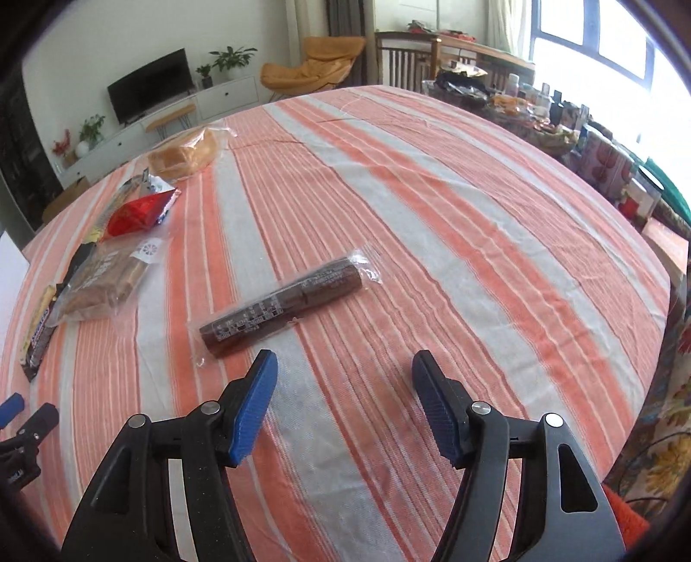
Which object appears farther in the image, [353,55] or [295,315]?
[353,55]

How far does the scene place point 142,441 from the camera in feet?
0.171

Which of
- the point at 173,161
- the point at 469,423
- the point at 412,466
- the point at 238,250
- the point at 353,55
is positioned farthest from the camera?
the point at 353,55

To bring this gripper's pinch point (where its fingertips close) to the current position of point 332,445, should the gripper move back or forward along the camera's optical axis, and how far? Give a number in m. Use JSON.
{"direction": "back", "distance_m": 0.027}

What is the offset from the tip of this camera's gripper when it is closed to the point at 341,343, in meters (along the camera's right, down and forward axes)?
(-0.001, -0.007, 0.004)

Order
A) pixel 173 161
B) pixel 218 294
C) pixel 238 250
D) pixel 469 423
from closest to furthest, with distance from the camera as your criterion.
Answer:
1. pixel 469 423
2. pixel 218 294
3. pixel 238 250
4. pixel 173 161

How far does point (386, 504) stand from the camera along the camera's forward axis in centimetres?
8.3

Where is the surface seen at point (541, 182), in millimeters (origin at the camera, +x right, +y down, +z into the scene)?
(228, -117, 224)

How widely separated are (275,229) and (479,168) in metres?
0.216

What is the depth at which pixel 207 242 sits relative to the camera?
18.8 cm

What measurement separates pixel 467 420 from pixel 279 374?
0.089 meters

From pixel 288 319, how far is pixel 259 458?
0.238ft

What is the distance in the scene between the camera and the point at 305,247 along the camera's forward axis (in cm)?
17.6

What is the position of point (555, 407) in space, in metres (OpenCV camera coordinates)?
(0.113, 0.065, 0.097)

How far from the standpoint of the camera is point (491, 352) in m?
0.121

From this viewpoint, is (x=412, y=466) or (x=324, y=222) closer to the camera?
(x=412, y=466)

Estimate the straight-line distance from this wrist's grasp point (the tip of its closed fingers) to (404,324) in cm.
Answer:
3.7

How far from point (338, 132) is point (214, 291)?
0.852ft

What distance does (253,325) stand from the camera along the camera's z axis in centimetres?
12.8

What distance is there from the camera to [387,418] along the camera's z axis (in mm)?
108

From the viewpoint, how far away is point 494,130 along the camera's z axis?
1.049 ft

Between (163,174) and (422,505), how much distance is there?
352 mm

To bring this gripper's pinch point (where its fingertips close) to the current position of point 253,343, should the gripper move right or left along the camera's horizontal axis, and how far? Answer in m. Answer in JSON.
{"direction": "left", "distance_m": 0.049}

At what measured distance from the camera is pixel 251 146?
29.9cm

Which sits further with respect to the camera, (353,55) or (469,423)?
(353,55)

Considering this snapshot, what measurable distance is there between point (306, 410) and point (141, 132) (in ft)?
9.500

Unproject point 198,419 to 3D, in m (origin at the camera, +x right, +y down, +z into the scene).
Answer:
(-0.045, 0.041, 0.066)
